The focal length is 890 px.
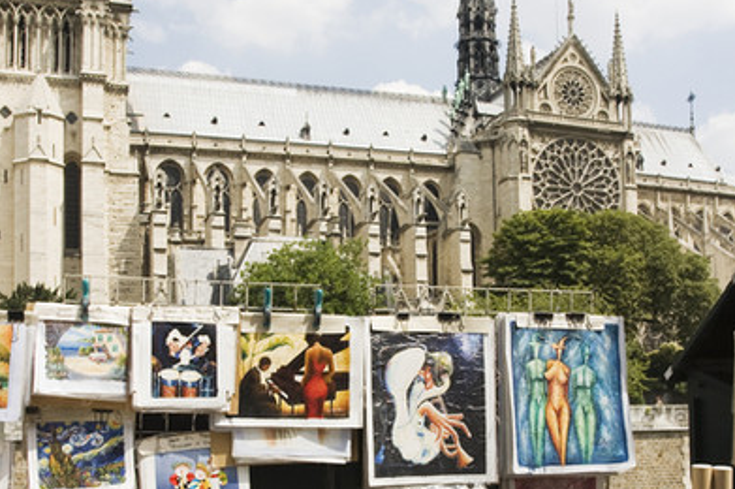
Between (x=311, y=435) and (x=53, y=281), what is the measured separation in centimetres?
4060

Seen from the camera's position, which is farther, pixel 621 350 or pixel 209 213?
pixel 209 213

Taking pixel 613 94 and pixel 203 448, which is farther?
pixel 613 94

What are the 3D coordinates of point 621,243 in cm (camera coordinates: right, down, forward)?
(1348, 9, 4737)

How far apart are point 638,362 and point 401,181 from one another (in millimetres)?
24111

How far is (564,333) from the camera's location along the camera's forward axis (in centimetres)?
402

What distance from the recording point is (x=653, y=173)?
7135 centimetres

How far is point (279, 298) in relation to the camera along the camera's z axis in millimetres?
36426

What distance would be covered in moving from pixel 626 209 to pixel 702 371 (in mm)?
52795

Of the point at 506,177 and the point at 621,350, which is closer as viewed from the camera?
the point at 621,350

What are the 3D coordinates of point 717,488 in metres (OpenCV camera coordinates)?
(1.39, 0.97, 3.42)

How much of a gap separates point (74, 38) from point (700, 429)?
152ft

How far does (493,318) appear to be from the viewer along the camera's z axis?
13.1 ft

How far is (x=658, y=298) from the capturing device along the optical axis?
155 ft

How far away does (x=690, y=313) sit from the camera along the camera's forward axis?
47.1m

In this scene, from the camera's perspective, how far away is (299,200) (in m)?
55.0

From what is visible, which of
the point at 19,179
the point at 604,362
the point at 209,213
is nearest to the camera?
the point at 604,362

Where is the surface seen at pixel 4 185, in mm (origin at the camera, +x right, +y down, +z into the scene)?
(-17321, -2662, 43186)

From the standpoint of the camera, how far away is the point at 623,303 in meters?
44.5

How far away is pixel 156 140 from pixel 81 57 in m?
7.81

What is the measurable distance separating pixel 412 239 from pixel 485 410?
44.7 metres

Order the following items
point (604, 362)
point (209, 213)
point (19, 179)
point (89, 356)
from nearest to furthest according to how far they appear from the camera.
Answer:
point (89, 356)
point (604, 362)
point (19, 179)
point (209, 213)

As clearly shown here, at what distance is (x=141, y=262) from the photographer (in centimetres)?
4579
